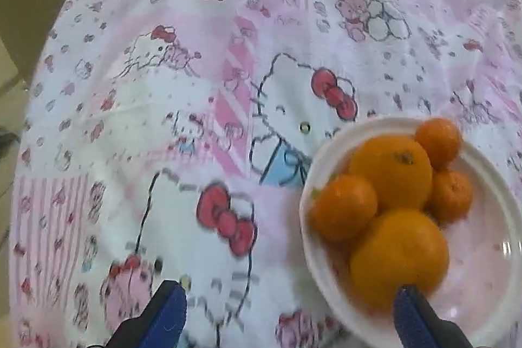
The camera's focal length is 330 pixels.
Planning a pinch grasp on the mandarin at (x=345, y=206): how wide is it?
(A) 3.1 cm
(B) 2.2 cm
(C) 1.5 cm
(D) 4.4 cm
D
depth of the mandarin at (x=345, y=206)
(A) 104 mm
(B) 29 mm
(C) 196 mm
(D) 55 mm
C
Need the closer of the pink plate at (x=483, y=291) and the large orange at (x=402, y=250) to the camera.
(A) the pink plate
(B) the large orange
B
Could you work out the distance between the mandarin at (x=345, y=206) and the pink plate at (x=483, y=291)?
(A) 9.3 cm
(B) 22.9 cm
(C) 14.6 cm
C
